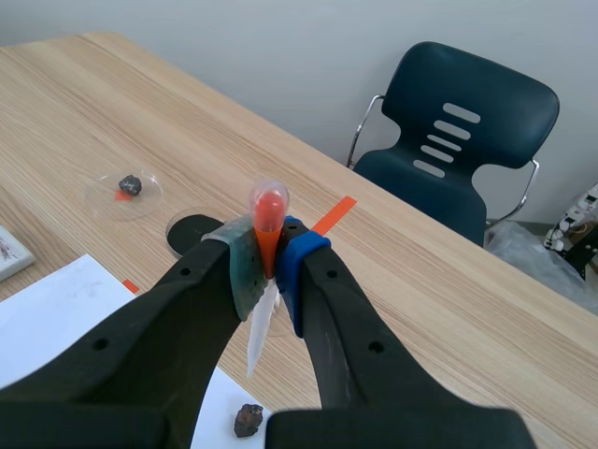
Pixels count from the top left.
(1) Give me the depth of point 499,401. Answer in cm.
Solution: Approximately 39.4 centimeters
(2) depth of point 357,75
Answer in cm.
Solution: Approximately 113.0 centimeters
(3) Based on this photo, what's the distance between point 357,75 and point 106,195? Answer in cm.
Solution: Approximately 88.7 centimeters
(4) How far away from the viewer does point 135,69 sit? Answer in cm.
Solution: Approximately 69.6 centimeters
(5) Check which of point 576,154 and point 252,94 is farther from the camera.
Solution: Point 576,154
